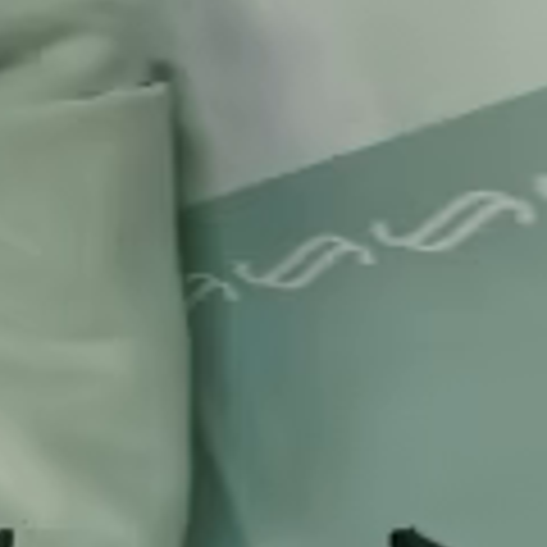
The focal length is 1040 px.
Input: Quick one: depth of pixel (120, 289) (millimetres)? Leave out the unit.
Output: 239
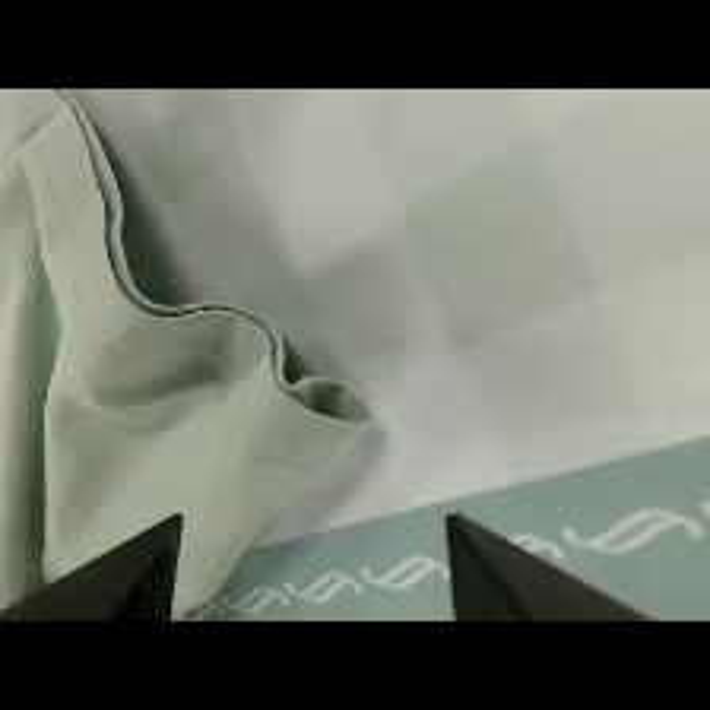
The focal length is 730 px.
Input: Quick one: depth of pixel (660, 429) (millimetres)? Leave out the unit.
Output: 176
